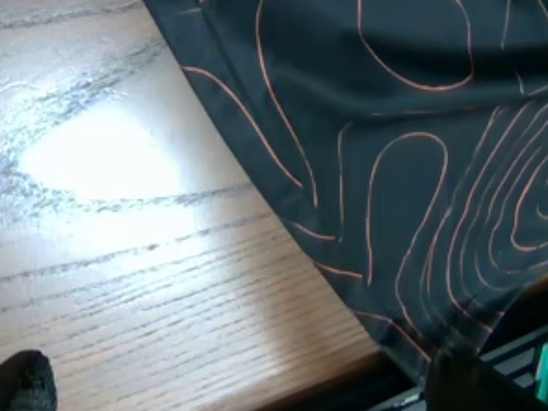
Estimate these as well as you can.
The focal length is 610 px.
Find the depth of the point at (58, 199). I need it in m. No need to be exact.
0.20 m
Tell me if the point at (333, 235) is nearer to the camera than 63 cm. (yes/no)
yes
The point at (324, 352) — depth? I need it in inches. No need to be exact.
12 in
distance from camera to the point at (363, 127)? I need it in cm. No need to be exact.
23 cm
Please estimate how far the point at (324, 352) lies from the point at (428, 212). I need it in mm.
84 mm
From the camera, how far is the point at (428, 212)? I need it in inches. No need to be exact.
11 in
